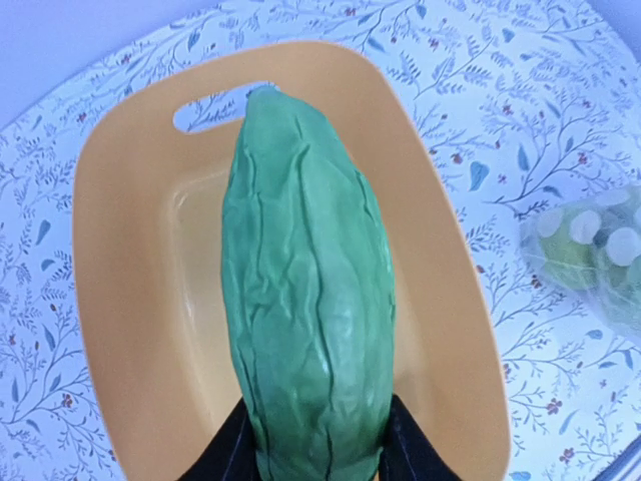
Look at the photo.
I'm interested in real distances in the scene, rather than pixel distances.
Input: The spot at (x=58, y=56) from the spot at (x=315, y=167), distance? A rough figure will do. Tell me briefly.
Output: It comes to 0.47m.
Input: What's the range from the camera to the spot at (x=71, y=330)? A rough figure will do. Tell me briefly.
Output: Roughly 0.27m.
Input: Find how much deeper the spot at (x=592, y=99) is than the spot at (x=283, y=251) in this image. A rough figure will do. Tell me briefly.
Output: I'd say 0.25m.
Input: Report the point-to-point distance between the spot at (x=71, y=330) and the spot at (x=89, y=25). A rough figure will do. Tell me briefly.
Output: That's roughly 0.36m.
